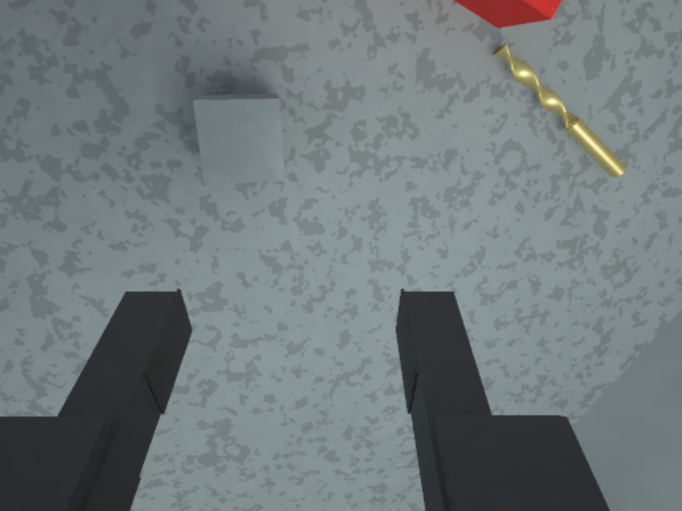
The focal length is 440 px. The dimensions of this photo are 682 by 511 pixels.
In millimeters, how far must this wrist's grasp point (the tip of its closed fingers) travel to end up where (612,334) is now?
247

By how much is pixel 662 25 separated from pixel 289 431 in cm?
27.9

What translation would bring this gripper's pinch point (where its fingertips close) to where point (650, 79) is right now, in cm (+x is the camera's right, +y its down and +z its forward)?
(16.0, -9.8, 10.4)

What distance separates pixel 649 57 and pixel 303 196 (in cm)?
17.5

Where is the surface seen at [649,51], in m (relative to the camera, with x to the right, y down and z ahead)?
(0.144, -0.095, 0.203)

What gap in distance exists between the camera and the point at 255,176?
165 mm

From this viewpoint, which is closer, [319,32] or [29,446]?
[29,446]

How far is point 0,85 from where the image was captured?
0.165m

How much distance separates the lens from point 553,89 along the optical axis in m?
0.203

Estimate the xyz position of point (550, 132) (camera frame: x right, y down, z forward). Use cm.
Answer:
(10.1, -5.9, 21.1)

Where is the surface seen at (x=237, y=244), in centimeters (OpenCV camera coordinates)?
(-4.9, -0.5, 20.5)

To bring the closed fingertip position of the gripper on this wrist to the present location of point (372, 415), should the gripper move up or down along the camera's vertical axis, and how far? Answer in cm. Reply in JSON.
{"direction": "down", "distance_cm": 8.3}

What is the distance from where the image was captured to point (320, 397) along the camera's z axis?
25.0 centimetres

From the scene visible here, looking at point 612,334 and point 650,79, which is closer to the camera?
point 650,79

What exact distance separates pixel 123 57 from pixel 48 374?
0.507 ft

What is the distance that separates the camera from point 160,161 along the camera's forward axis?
18.5cm

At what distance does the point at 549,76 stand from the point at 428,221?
0.279ft

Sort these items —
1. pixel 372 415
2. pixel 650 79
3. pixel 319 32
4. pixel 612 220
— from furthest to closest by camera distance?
pixel 372 415
pixel 612 220
pixel 650 79
pixel 319 32

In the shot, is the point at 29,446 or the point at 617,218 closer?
the point at 29,446

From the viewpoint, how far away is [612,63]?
0.202 metres

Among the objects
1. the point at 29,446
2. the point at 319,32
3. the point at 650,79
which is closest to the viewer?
the point at 29,446

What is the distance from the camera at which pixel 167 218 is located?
0.195m

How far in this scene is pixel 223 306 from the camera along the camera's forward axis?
21.7 cm

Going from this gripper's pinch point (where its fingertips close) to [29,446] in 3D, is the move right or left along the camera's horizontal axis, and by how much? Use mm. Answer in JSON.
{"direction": "left", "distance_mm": 36}

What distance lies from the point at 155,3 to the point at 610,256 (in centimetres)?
25.5

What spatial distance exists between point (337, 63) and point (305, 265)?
9.3cm

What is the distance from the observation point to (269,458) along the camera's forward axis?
261mm
